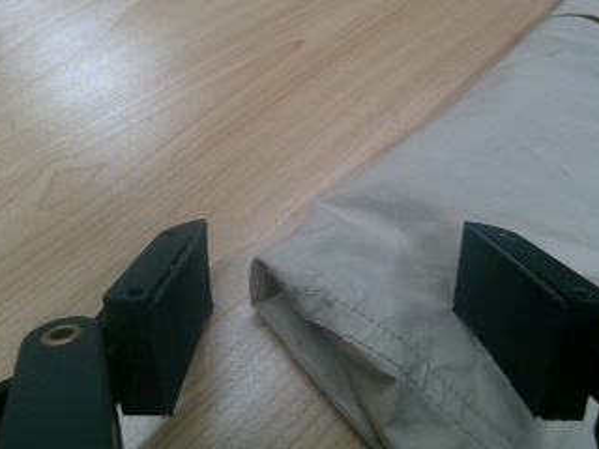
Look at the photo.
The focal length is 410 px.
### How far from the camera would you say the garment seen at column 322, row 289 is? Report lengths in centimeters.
Depth: 8.5 centimeters.

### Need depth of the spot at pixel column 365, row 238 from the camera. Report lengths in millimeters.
Roughly 99 millimeters.

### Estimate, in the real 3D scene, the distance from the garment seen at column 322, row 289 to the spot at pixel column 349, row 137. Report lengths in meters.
My estimate is 0.068 meters.

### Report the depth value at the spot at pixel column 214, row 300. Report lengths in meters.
The depth is 0.102 meters.

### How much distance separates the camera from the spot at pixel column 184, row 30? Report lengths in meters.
About 0.161 meters from the camera.

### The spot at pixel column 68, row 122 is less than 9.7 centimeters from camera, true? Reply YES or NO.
NO.

